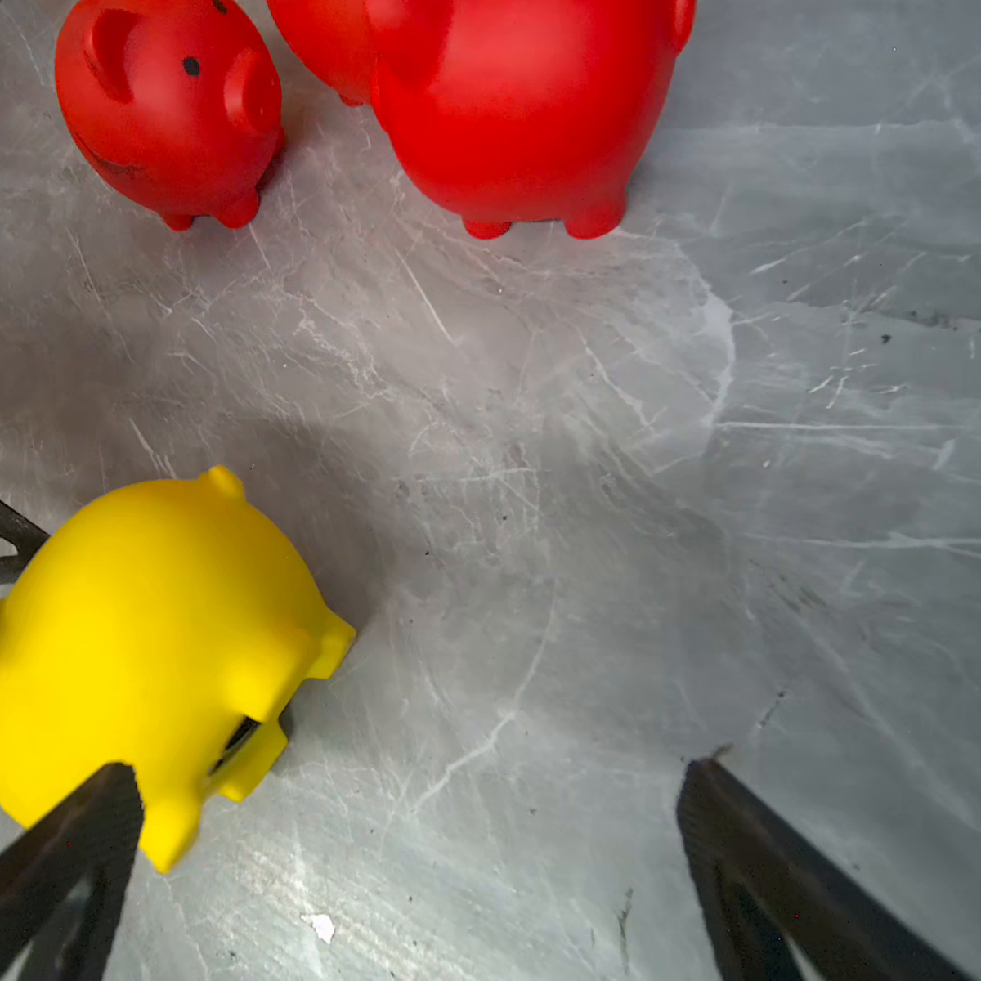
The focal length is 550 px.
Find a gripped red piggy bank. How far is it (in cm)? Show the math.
Pixel: (167, 79)
Edge pixels: (63, 115), (280, 115)
Apparent size = 280 - 63 = 217 px
True size ≈ 10.8 cm
Distance from the camera = focal length × true size / apparent size = 550 × 10.8 / 217 = 27.4 cm
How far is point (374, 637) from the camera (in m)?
0.228
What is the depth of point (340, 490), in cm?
25.5
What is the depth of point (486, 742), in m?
0.201
